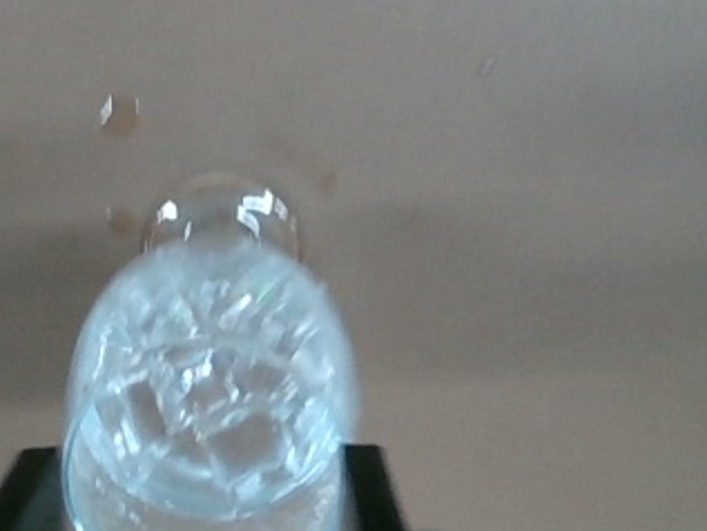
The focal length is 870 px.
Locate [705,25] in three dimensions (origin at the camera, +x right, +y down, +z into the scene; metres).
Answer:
(0.150, -0.103, 0.376)

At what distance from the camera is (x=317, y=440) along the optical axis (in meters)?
0.183

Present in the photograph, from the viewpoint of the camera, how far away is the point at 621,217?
1.294 feet

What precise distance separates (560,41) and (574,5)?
0.052ft

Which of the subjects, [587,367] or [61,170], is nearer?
[61,170]

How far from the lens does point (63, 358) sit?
38.0 centimetres

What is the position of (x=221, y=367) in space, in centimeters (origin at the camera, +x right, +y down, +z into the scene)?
(-2.7, 2.1, 17.9)

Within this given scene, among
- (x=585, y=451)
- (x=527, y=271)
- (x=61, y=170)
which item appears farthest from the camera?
(x=585, y=451)

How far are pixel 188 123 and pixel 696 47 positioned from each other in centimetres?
22.0

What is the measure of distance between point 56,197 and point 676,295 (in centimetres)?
27.9

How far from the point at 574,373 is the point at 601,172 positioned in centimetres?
9.2

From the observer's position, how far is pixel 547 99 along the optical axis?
0.376 meters

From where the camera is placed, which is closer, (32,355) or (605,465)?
(32,355)

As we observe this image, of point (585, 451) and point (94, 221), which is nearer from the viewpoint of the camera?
point (94, 221)

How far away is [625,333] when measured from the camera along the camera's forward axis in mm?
409

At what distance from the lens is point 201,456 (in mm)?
181

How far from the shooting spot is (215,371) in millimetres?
179

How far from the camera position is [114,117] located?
1.164 ft

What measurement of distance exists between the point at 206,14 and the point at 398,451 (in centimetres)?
21.5

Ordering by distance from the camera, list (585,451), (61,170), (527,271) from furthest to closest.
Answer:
(585,451)
(527,271)
(61,170)

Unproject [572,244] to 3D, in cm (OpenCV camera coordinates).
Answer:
(9.5, -1.1, 39.5)

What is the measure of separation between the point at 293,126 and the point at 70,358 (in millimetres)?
143

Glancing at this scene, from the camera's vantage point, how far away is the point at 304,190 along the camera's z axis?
0.373 m
